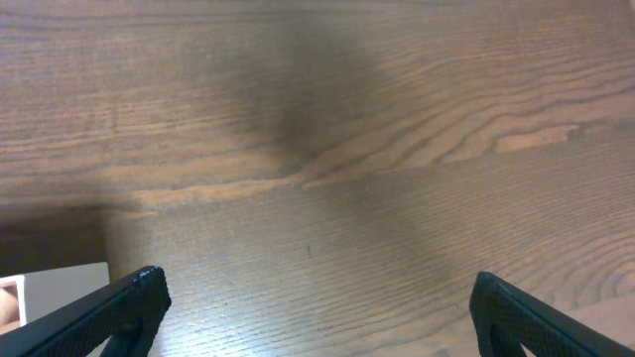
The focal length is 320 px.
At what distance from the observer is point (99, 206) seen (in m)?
0.290

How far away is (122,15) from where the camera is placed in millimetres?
329

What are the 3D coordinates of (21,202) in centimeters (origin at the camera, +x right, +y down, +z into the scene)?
(-25.9, 2.3, 28.1)

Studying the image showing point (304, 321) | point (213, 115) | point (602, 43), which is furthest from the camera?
point (602, 43)

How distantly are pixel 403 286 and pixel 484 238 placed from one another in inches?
4.15

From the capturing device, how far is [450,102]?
36.9cm

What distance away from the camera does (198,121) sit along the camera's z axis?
32.0 centimetres

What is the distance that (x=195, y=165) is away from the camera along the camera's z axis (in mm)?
311

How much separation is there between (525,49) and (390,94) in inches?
7.81

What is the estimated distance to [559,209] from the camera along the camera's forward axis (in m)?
0.363

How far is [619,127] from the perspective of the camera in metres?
0.400

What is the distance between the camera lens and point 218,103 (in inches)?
12.85

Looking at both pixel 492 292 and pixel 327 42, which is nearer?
pixel 492 292

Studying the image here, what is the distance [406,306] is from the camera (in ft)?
1.032

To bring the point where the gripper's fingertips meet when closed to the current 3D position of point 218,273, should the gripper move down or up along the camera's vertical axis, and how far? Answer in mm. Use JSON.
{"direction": "down", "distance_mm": 53}

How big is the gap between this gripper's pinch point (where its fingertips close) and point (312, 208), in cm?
22.5

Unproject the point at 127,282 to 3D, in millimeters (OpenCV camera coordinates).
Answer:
(-49, 28, 84)

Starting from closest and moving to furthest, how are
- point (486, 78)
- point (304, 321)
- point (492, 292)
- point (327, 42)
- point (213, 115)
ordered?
point (492, 292) < point (304, 321) < point (213, 115) < point (327, 42) < point (486, 78)

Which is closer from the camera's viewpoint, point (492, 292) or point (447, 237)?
point (492, 292)

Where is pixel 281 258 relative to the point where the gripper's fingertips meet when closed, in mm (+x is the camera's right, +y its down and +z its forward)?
(-31, 42, 211)

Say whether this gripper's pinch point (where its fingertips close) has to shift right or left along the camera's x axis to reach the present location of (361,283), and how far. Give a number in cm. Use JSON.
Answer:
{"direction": "right", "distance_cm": 4.6}

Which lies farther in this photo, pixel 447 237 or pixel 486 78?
pixel 486 78

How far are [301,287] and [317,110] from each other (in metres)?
0.179

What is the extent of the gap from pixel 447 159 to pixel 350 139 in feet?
0.365

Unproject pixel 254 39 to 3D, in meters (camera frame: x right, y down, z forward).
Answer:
(-0.065, -0.149, 0.347)

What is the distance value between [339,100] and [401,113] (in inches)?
2.77

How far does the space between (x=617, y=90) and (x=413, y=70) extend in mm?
280
